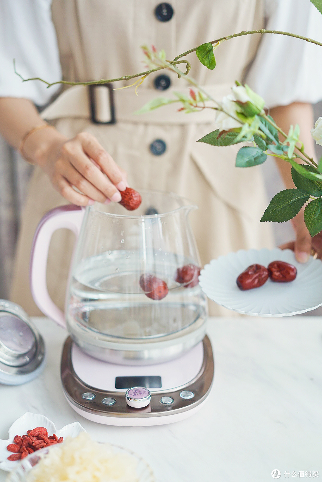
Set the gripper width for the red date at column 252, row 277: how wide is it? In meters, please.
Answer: ~0.026 meters
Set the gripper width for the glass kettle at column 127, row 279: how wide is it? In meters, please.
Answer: ~0.215 meters
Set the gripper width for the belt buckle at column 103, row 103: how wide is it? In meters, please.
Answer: ~0.040 meters
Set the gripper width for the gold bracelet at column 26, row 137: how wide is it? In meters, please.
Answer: ~0.057 meters
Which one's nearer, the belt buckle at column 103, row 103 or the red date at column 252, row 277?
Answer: The red date
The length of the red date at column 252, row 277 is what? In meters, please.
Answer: ~0.039 meters
